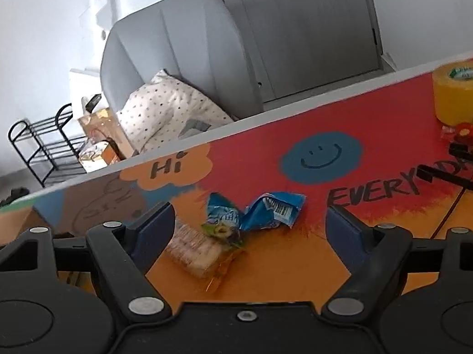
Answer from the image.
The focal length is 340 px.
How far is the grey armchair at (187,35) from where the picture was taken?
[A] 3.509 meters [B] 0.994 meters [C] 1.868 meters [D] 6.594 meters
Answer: B
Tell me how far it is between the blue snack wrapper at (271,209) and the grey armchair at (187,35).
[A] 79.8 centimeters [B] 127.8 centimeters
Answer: A
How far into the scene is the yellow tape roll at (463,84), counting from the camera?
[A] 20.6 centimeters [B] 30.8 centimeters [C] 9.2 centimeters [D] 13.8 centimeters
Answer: B
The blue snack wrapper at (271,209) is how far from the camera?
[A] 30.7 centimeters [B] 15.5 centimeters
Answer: A
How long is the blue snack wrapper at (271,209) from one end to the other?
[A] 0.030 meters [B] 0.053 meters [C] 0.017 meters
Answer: B
